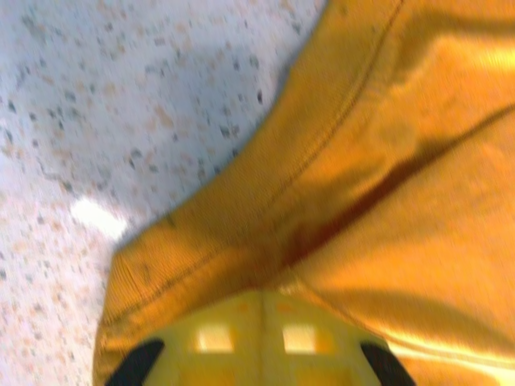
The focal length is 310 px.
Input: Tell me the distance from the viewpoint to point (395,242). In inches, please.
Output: Approximately 4.4 inches.
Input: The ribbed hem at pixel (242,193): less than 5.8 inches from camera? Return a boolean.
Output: True
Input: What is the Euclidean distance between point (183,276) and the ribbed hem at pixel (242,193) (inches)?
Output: Approximately 1.4 inches.
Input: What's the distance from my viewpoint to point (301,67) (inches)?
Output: Approximately 3.8 inches.
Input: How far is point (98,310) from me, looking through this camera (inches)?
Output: Approximately 4.5 inches.
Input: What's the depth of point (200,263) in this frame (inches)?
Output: Approximately 4.3 inches.
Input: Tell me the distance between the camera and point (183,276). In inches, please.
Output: Approximately 4.3 inches.
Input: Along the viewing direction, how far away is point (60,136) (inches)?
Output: Approximately 3.7 inches.
